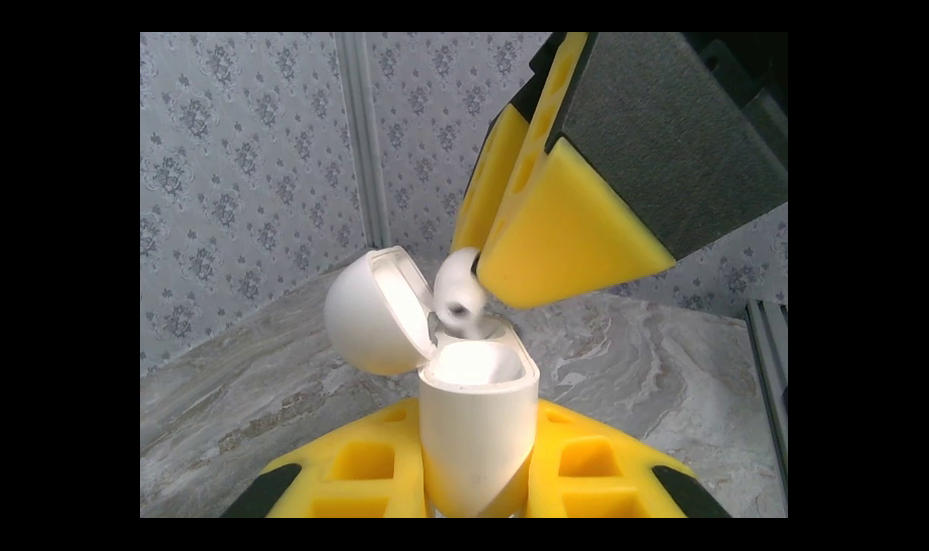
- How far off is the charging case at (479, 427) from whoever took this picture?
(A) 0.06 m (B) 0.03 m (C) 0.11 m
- (A)
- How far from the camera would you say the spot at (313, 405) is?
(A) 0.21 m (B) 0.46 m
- (B)
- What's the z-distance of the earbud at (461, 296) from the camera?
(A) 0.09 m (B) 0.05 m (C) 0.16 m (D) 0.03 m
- (A)
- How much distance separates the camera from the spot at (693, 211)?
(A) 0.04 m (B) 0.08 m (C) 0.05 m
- (B)
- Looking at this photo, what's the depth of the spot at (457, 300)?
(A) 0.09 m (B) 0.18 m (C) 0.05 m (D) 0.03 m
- (A)
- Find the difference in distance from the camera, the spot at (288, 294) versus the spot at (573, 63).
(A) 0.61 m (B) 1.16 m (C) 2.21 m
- (A)
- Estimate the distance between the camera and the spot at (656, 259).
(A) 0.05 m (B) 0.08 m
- (B)
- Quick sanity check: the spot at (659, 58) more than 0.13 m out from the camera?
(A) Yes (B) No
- (B)
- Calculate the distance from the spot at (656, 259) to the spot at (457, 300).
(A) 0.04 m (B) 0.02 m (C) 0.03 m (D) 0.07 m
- (A)
